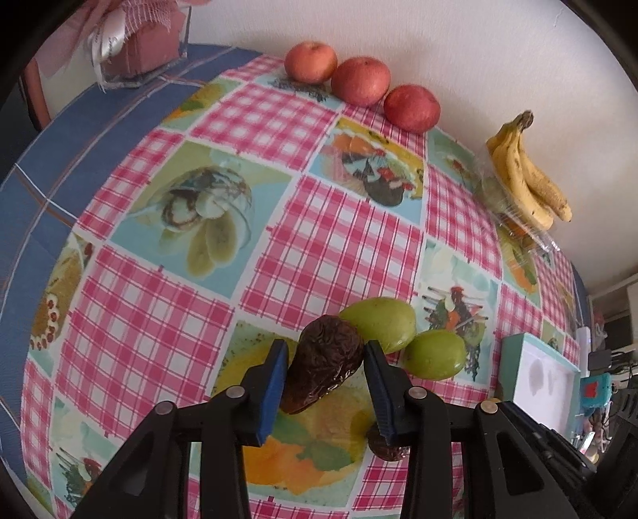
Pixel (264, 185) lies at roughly 179 mm from the camera.
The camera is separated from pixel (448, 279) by 205 mm.
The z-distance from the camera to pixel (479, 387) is 183 mm.
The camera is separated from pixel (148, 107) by 171 mm.
